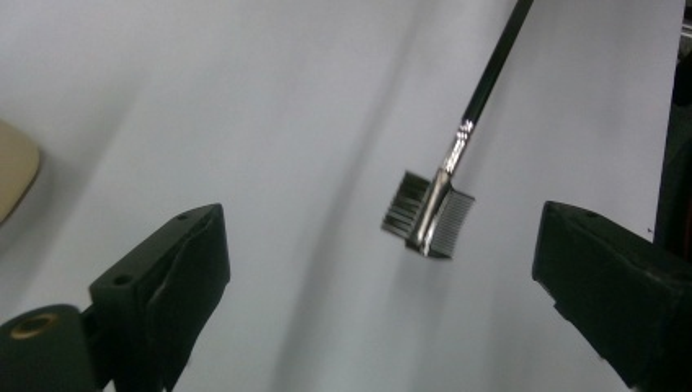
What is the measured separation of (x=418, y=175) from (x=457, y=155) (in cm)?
2.5

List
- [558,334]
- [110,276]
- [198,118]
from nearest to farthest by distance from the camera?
[110,276], [558,334], [198,118]

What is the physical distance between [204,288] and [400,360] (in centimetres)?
11.0

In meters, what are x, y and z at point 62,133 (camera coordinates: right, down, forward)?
(-0.153, -0.034, 0.189)

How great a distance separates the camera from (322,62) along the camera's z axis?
0.206 meters

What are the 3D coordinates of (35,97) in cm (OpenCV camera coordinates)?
(-17.3, -5.5, 19.5)

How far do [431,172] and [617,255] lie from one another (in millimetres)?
120

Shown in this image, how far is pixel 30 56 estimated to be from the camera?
0.666ft

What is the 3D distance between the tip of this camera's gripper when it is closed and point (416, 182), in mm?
78

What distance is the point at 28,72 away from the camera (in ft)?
0.655

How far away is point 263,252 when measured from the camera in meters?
0.173

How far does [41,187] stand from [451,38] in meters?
0.240

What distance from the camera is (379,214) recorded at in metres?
0.180

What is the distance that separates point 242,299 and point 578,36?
9.71 inches

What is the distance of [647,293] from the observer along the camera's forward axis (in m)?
0.064

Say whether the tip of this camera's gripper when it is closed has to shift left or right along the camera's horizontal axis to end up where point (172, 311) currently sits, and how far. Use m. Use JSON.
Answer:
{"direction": "left", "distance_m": 0.044}

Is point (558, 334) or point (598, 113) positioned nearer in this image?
point (558, 334)

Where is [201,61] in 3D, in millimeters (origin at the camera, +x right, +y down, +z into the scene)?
(-84, -78, 205)

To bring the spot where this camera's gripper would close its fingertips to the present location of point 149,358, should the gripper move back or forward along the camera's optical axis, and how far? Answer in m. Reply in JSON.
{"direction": "back", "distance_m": 0.051}

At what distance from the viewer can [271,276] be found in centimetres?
16.9

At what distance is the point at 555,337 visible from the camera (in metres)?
0.164

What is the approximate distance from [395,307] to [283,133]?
4.22 inches

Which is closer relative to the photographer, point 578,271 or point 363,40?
point 578,271

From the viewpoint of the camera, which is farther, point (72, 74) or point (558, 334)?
point (72, 74)

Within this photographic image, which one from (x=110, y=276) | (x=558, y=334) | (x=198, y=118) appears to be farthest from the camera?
(x=198, y=118)

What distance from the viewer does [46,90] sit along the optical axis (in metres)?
0.197

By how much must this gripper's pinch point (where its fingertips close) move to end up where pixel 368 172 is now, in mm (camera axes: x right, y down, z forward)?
(2, -20, 73)
